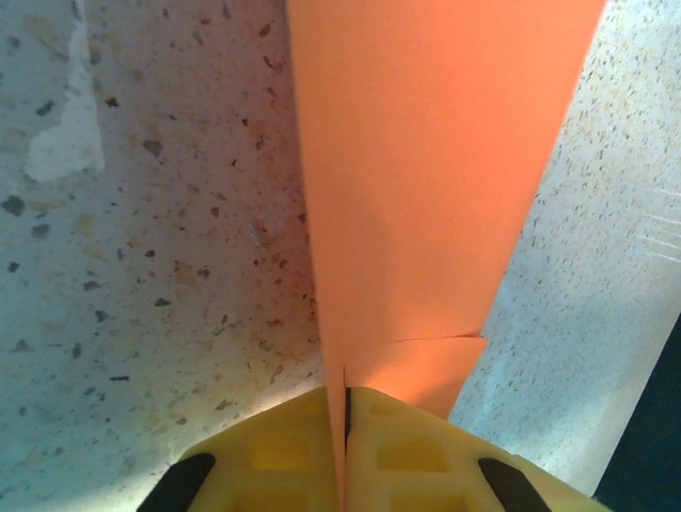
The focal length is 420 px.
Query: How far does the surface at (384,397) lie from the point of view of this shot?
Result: 8.3 centimetres
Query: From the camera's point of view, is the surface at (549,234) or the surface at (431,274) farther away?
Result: the surface at (549,234)
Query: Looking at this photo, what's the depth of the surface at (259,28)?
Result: 6.8 centimetres
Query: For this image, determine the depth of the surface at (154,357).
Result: 7.5 centimetres
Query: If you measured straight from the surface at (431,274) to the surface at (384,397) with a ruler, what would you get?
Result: 4.3 centimetres
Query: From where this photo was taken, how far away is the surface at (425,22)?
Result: 8.5 centimetres
